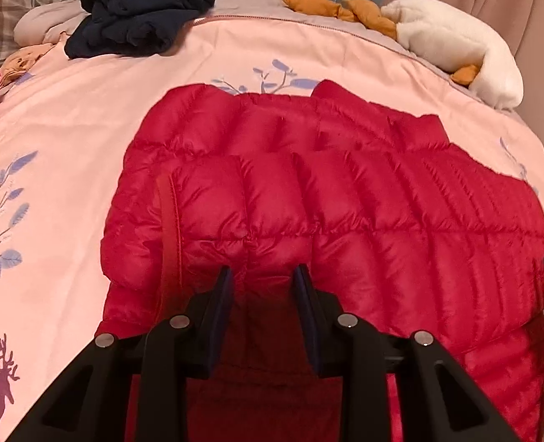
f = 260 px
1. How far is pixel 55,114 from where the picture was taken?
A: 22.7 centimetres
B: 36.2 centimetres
A
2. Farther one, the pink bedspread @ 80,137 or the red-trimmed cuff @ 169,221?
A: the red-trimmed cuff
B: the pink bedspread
B
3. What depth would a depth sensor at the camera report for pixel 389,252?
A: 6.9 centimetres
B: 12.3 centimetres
B
